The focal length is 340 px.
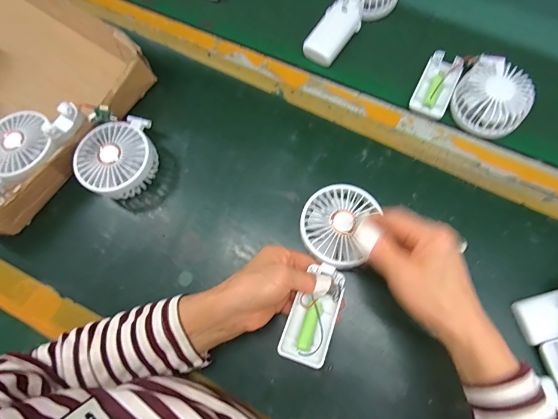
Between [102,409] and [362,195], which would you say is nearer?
[102,409]

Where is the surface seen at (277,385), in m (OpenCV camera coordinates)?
(-0.001, 0.183, 0.357)

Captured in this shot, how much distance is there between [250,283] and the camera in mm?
308

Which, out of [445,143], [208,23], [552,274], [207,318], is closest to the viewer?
[207,318]

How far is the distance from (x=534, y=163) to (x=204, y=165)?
15.88 inches

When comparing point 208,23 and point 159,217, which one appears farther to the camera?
point 208,23

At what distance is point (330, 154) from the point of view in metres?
0.424

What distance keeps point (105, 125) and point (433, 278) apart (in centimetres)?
39.9

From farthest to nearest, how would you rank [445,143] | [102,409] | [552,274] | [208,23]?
[208,23] > [445,143] > [552,274] > [102,409]

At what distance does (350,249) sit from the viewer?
34.3 centimetres

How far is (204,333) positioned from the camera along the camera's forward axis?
31.9 centimetres

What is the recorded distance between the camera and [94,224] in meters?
0.437

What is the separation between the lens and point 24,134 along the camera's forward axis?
43.1 centimetres

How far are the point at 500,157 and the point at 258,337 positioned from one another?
35.4 cm

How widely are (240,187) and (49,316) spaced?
0.260 m

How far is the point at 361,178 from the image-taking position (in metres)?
0.414

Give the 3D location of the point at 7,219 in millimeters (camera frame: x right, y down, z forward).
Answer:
(-313, 12, 422)

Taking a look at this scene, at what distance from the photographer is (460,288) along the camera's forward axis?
234 millimetres

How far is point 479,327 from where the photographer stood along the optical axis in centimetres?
22.7

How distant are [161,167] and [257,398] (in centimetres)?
29.3

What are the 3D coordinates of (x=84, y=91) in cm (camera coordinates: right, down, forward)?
(-30.0, -18.3, 55.6)

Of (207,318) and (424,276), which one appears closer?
(424,276)

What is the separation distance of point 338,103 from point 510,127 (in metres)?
0.211
